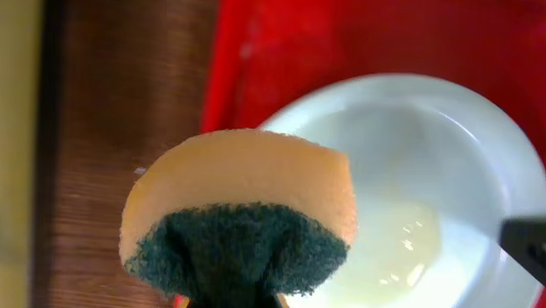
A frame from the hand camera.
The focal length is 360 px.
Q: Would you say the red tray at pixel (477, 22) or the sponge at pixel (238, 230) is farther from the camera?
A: The red tray
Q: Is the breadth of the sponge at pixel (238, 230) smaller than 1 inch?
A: No
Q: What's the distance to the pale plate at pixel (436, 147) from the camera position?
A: 7.3 inches
